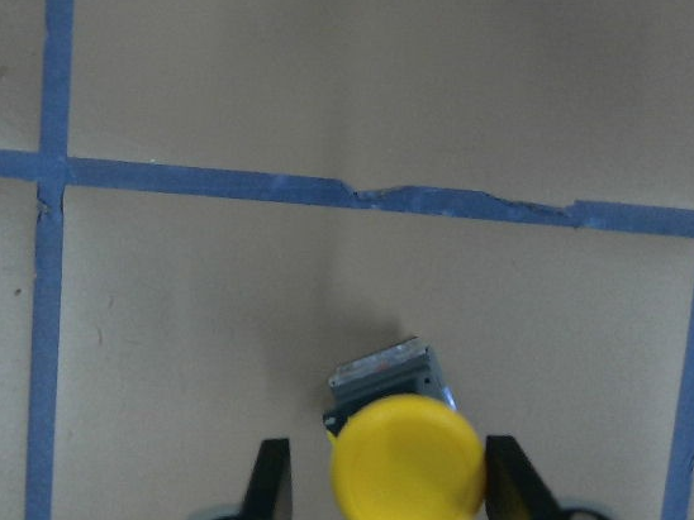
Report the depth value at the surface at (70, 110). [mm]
It's 209 millimetres away.

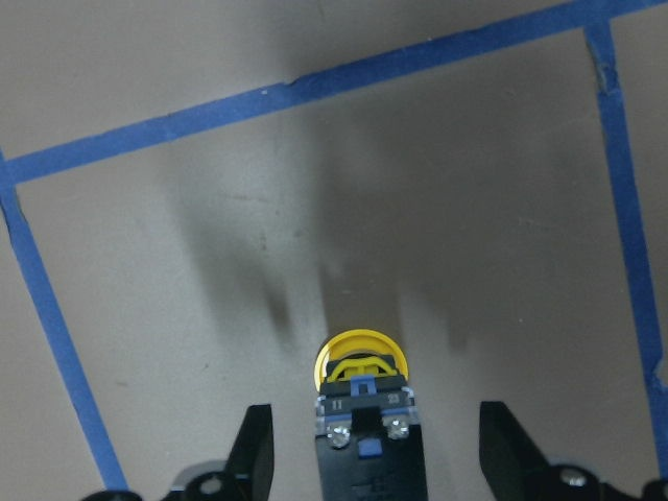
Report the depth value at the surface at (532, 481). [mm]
It's 113 millimetres away.

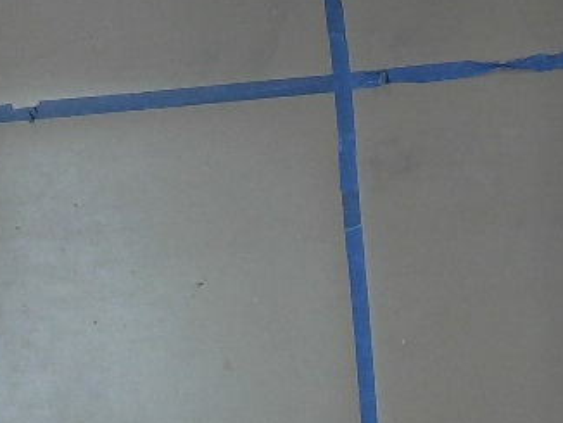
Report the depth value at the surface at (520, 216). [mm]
It's 464 millimetres away.

